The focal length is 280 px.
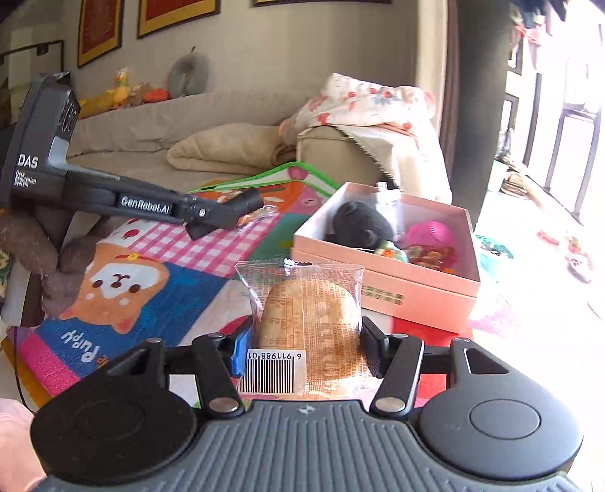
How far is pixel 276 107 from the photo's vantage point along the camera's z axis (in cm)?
109.7

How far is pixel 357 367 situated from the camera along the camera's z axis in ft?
0.362

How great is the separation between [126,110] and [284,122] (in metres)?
1.345

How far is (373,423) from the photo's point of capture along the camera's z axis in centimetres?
5.1

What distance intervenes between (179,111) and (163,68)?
1.669 feet

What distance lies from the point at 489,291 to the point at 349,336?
320 mm

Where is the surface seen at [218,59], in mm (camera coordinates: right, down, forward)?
(-489, -1080, 1226)

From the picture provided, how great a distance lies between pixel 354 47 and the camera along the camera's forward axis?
41.27 inches

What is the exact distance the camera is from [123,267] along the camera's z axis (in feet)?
1.098

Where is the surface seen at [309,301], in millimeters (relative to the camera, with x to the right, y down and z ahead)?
(1, 20, 124)

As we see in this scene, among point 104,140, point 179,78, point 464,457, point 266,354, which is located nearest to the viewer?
point 464,457

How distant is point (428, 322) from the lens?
270mm

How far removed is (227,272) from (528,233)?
2292 mm

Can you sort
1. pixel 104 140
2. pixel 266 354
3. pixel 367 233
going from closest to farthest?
pixel 266 354 → pixel 367 233 → pixel 104 140

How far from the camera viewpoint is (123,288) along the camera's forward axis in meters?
0.301

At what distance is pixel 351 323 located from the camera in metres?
0.119

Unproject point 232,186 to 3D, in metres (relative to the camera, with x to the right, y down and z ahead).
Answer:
(-0.158, -0.146, 0.574)

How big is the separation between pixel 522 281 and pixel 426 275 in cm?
144.1

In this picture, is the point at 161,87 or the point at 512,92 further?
the point at 512,92

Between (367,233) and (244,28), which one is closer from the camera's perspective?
(367,233)

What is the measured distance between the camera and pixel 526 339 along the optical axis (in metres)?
0.268

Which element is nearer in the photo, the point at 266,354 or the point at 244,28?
the point at 266,354

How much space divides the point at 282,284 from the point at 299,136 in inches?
19.54
